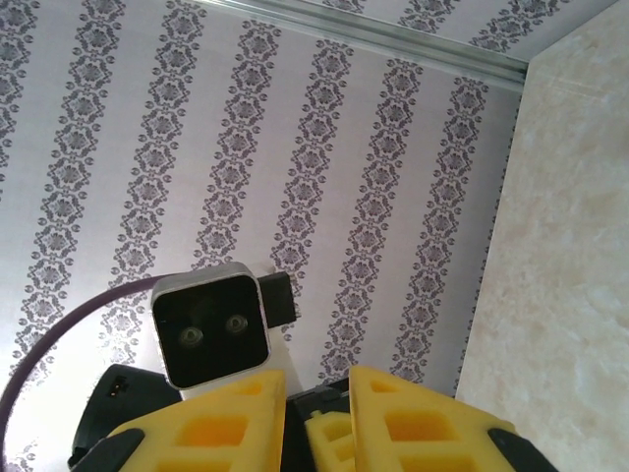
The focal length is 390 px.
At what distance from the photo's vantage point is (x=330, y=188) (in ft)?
2.361

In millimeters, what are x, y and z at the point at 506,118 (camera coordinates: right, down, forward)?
(371, -235, 742)

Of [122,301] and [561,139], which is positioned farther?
[122,301]

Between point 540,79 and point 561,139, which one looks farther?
point 540,79

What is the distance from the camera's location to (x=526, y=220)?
1.938 ft

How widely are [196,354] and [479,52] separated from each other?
757mm

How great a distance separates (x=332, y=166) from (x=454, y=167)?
9.26 inches

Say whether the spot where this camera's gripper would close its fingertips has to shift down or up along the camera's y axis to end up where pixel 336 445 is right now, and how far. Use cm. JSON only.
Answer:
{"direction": "down", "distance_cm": 3.3}

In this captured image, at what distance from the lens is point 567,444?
16.93 inches

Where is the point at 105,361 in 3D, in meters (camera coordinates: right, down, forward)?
(-0.378, 0.219, 0.694)

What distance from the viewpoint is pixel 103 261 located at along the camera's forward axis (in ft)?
2.242

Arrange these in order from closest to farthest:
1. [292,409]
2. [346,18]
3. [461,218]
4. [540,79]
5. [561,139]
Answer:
[292,409] → [561,139] → [540,79] → [346,18] → [461,218]

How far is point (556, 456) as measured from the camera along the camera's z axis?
442mm

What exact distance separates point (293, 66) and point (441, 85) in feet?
0.926

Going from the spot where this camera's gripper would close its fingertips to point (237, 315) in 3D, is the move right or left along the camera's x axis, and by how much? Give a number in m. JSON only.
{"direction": "left", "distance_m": 0.032}

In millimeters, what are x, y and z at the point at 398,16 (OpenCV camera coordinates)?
(144, -385, 659)

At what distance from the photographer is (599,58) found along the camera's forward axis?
1.662 ft

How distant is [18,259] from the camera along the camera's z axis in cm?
66.8

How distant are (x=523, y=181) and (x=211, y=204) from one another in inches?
20.81

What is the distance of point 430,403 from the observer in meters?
0.071

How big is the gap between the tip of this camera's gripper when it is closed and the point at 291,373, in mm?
97

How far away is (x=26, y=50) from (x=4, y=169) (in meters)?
0.206

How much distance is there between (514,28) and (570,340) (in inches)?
19.35

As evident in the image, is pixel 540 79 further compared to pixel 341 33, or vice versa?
pixel 341 33

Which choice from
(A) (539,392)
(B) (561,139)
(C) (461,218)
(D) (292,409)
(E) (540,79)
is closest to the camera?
(D) (292,409)

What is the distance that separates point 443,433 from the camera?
0.220ft

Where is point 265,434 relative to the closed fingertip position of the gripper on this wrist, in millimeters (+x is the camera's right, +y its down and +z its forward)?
(-9, -4, -31)
